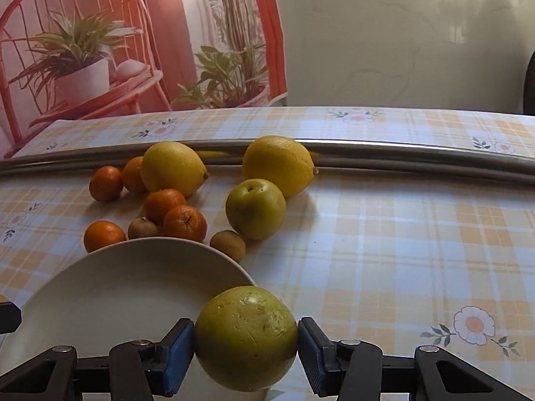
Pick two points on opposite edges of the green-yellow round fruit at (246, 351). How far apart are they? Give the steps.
Physical size ≈ 4.1 cm
Edges: (246, 285), (246, 392)
Size in the image = 392 − 285 = 107 px
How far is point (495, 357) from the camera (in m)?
0.177
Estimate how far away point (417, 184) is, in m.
0.307
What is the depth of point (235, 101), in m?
1.089
